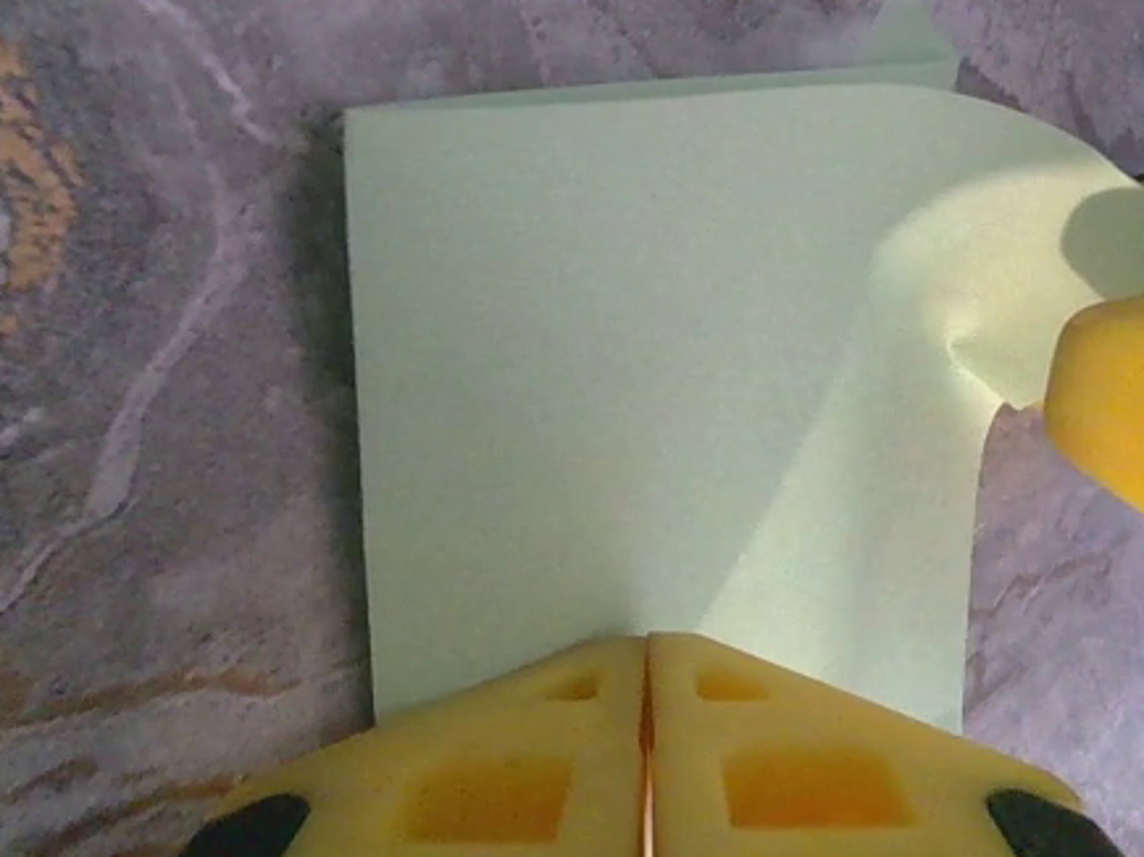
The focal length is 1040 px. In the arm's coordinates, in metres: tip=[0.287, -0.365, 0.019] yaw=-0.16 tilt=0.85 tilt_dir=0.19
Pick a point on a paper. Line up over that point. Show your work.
Paper: pixel (698, 335)
Spot straight below the gripper: (608, 675)
Error right in the image: about 0.006 m
Error up in the image: about 0.032 m
Image right, in the arm's axes = (cos(yaw), sin(yaw)) = (cos(-0.16), sin(-0.16)) = (0.987, -0.159)
Image up, in the arm's axes = (-sin(yaw), cos(yaw)) = (0.159, 0.987)
Move = error right * image right + error up * image up = 0.006 * (0.987, -0.159) + 0.032 * (0.159, 0.987) = (0.011, 0.031) m
Target = tip + move = (0.287, -0.365) + (0.011, 0.031) = (0.298, -0.334) m
Distance to move = sqrt(0.011^2 + 0.031^2) = 0.033 m
Already lined up (within 0.02 m)? 0.033 >= 0.02, so no
